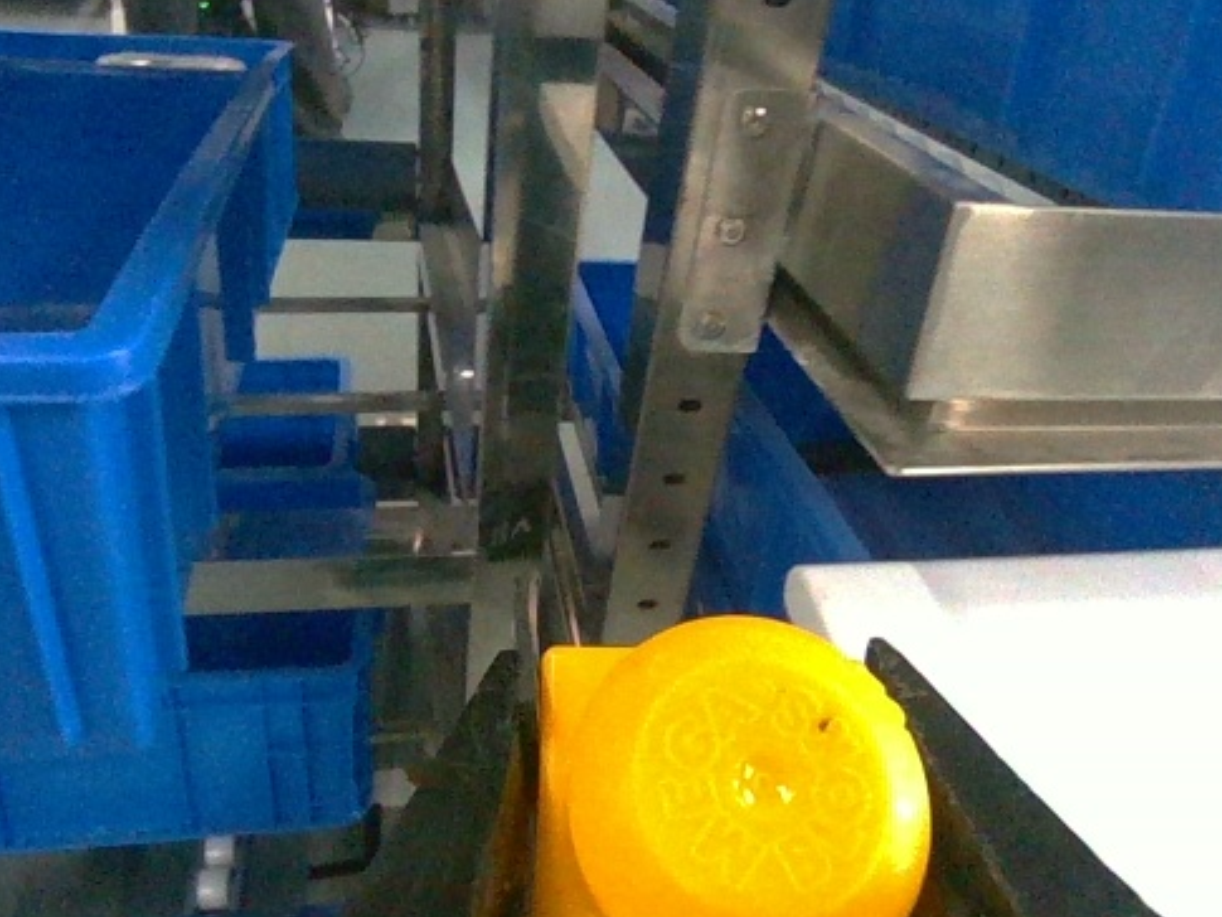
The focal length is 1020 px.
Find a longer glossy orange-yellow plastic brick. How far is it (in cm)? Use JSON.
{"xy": [742, 835], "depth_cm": 6.8}
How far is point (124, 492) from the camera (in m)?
0.33
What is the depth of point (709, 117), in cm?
42.0
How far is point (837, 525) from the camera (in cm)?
55.1
